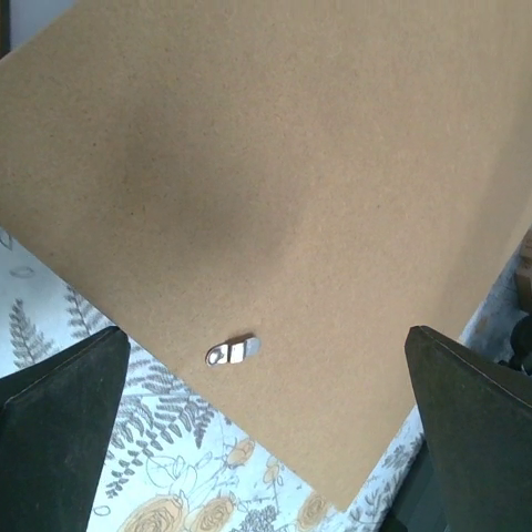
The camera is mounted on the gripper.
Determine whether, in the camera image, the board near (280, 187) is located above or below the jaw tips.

Above.

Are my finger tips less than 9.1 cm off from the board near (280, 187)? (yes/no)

Yes.

